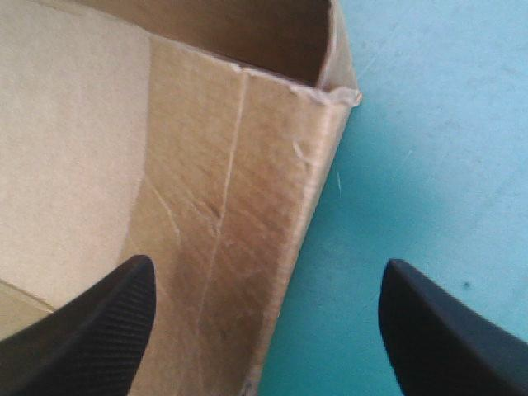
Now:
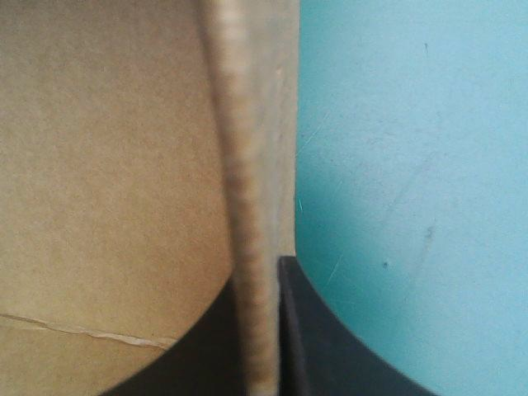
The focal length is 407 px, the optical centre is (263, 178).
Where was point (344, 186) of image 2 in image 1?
[411, 161]
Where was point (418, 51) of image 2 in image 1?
out of view
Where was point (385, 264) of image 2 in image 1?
[463, 286]
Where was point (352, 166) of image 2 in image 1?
[429, 127]
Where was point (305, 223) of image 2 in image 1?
[341, 214]
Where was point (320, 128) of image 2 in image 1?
[379, 54]
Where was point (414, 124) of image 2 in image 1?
out of view
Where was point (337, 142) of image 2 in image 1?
[406, 82]
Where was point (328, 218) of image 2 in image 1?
[379, 209]
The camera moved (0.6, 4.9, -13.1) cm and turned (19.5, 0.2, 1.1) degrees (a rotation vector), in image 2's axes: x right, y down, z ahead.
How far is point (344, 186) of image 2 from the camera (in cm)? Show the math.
In image 1: (411, 161)
Lens distortion: small
Corrected for the turn = (411, 161) rotated by (-19.5, -0.2, -1.1) degrees = (417, 300)
Shift in y = 300 - 186 = 114 px
Pixels from centre = 300 - 178 = 122 px
Depth = (focal length * move down - pixels from centre * move ahead) / shift = (407 * 4.9 - 122 * (-13.1)) / 114 = (1994.3 - (-1598.2)) / 114 = 3592.5 / 114 = 31.5 cm
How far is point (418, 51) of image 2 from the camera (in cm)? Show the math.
In image 1: out of view, so can't triangulate
Depth by eye: about 32.0 cm
